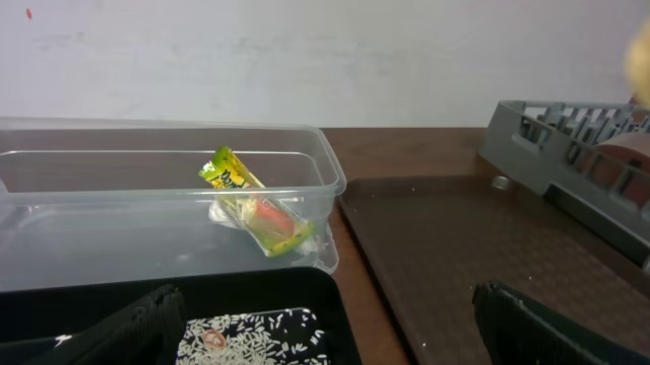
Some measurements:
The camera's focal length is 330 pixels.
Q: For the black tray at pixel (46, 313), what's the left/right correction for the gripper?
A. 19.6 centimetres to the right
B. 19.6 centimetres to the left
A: B.
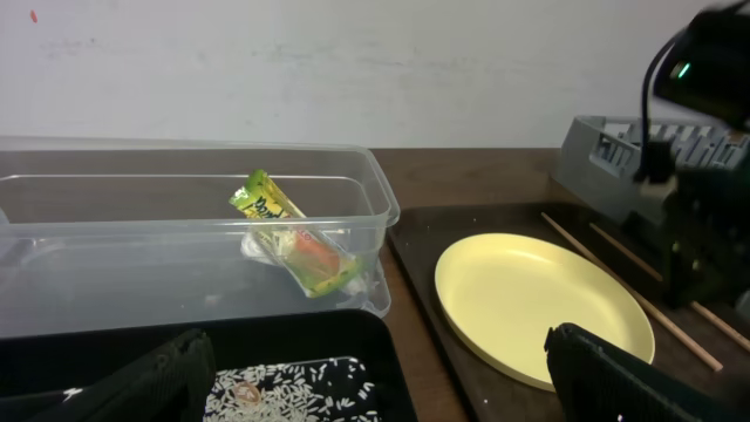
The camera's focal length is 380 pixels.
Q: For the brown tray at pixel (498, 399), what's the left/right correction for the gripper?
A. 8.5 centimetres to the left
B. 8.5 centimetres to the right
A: B.
